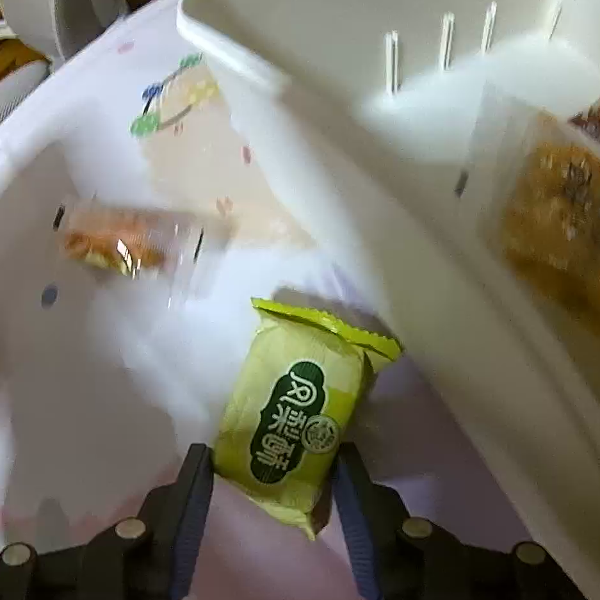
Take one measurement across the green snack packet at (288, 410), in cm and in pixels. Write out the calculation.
Physical size ≈ 5.9 cm
Edges: (249, 497), (332, 313)
Size in pixels = √((332 - 249)² + (497 - 313)²) = 202 px
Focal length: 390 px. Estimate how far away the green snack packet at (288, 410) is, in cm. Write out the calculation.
Depth = focal length · physical size / size in pixels = 390 · 5.9 / 202 = 11.4 cm
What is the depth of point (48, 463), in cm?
15.2
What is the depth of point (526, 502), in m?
0.098
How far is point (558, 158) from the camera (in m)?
0.093
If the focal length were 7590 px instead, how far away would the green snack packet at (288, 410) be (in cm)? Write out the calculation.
Depth = focal length · physical size / size in pixels = 7590 · 5.9 / 202 = 221.7 cm
